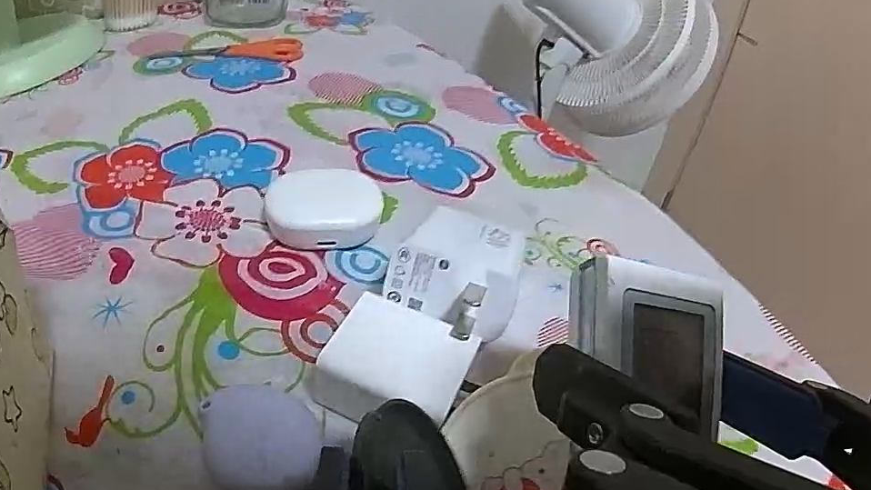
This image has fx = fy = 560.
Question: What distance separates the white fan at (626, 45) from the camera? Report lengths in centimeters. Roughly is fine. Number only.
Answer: 61

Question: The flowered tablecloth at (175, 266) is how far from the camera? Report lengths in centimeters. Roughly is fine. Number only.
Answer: 23

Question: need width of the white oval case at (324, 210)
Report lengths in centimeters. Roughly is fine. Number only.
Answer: 5

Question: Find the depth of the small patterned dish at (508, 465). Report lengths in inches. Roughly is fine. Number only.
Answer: 6

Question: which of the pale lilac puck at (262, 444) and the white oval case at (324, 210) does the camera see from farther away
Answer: white oval case

